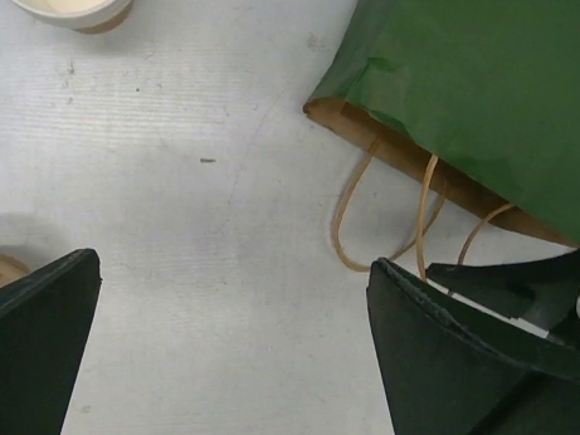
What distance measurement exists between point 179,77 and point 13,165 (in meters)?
0.145

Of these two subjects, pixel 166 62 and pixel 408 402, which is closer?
pixel 408 402

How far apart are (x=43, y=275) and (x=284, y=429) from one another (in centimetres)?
38.0

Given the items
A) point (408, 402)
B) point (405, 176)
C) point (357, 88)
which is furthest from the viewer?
point (405, 176)

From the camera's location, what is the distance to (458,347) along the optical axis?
87 mm

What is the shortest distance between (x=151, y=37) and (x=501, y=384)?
0.365 meters

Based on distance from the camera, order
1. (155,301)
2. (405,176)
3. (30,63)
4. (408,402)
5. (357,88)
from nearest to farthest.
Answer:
1. (408,402)
2. (357,88)
3. (30,63)
4. (155,301)
5. (405,176)

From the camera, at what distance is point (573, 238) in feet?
1.164

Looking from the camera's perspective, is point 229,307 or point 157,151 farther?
point 229,307

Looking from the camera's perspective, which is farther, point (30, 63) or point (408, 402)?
point (30, 63)

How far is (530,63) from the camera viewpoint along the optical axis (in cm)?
31.9

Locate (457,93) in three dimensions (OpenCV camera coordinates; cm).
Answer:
(10.2, -7.6, 31.0)

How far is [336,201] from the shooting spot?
42.6 centimetres

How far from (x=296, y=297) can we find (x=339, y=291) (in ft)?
0.127

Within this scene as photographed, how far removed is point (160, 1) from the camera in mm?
367

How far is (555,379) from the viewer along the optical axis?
0.210 ft

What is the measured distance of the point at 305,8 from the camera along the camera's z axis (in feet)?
1.294

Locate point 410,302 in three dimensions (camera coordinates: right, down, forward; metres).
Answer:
(0.026, 0.019, 0.112)

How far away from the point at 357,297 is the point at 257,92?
19.7cm

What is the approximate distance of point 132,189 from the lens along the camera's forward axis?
0.385m

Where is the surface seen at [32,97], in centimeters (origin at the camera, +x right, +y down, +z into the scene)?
(-19.5, -9.1, 35.6)

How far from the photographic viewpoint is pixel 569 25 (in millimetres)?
322

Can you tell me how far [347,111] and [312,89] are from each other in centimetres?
3.7
